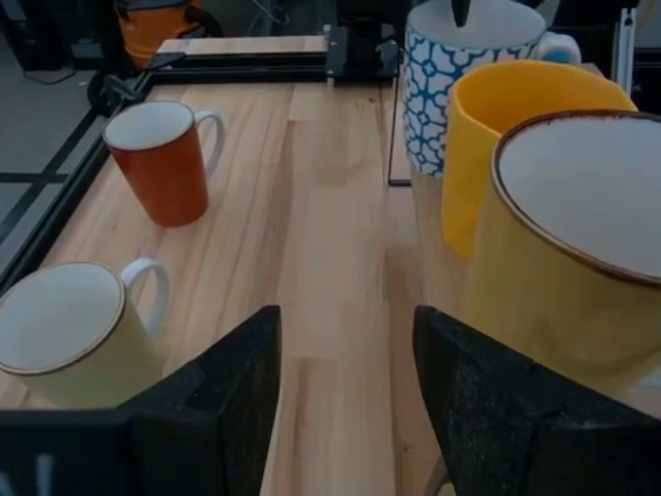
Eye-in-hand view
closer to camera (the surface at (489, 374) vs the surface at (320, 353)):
The surface at (489, 374).
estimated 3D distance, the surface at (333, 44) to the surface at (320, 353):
55.4 centimeters.
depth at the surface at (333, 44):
74.9 centimeters.
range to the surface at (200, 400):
6.1 centimeters.
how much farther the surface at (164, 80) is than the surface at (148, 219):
23.3 centimeters.
